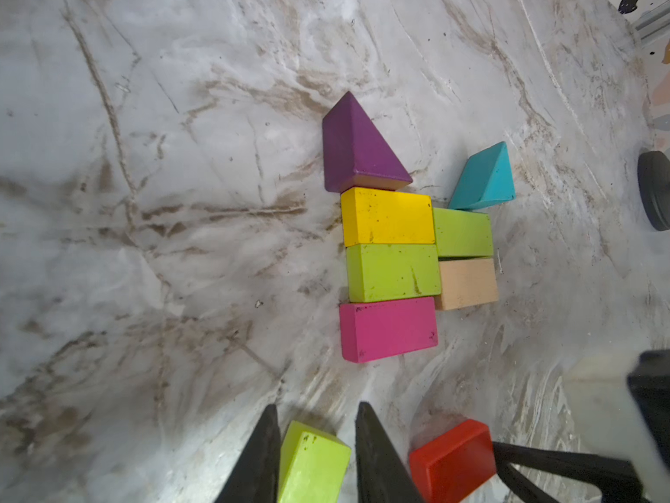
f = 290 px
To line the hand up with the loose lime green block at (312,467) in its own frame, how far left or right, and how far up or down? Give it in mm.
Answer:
left by 3 millimetres and down by 52 millimetres
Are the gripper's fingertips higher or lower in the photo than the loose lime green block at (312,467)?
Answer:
higher
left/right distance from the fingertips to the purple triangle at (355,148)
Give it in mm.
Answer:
right by 19 millimetres
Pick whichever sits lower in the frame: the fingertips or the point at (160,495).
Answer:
the point at (160,495)
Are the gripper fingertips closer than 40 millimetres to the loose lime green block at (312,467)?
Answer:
no
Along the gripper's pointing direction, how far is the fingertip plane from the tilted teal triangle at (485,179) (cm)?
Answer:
14.0 centimetres
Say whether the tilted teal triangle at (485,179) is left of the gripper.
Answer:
no
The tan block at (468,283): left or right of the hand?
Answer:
right
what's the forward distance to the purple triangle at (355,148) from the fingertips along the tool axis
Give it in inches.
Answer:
3.5 inches
